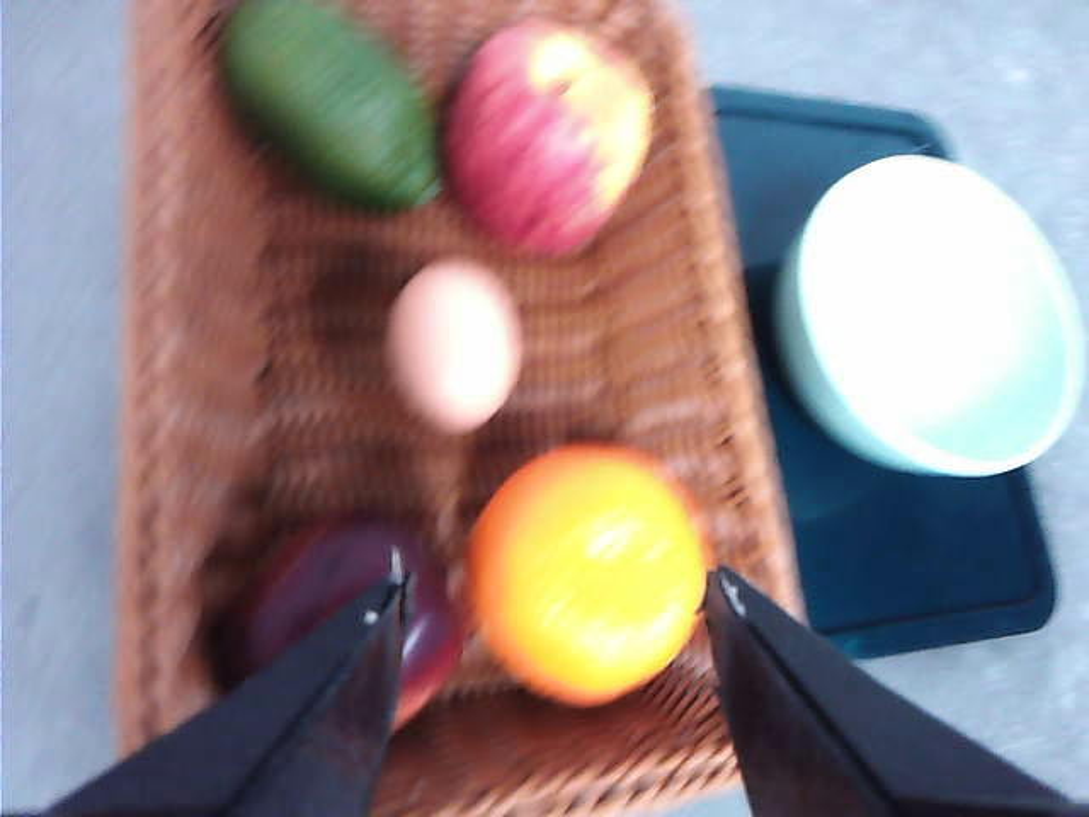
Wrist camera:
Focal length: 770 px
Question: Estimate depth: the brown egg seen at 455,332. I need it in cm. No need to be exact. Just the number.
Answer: 26

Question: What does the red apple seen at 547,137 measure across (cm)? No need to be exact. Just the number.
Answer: 7

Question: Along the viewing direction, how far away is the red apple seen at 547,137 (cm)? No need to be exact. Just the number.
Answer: 26

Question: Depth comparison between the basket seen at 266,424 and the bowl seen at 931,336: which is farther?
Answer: bowl

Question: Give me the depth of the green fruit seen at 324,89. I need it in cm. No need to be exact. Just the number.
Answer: 25

